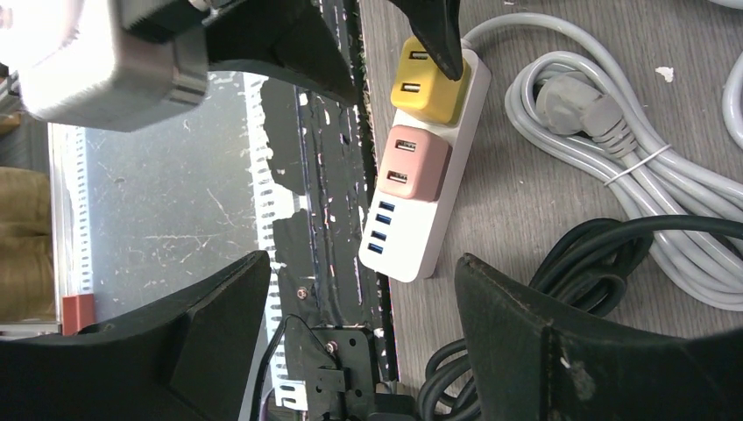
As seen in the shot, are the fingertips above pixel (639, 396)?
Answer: Yes.
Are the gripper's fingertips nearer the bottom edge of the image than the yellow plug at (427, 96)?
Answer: Yes.
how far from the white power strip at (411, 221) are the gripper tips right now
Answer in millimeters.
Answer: 113 millimeters.
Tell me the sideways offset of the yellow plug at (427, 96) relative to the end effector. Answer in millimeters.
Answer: Right 36 millimeters.
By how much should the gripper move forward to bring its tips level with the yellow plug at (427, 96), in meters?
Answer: 0.098 meters.
